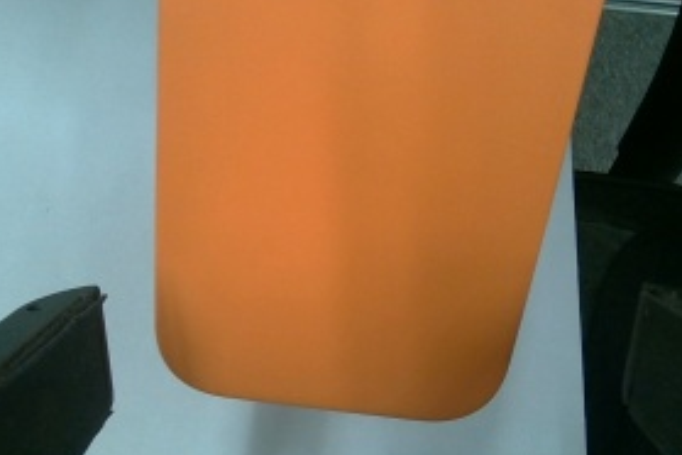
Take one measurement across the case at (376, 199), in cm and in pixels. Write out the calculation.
Actual size ≈ 7.0 cm
Opposite edges: (157, 199), (551, 199)
Size in pixels = 551 − 157 = 394 px
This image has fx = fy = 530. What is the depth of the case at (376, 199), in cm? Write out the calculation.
Depth = focal length × actual size ÷ size in pixels = 530 × 7.0 ÷ 394 = 9.4 cm
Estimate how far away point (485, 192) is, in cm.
9.3
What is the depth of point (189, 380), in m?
0.11
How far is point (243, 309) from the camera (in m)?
0.10
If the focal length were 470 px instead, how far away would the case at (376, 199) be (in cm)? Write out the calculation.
Depth = focal length × actual size ÷ size in pixels = 470 × 7.0 ÷ 394 = 8.4 cm
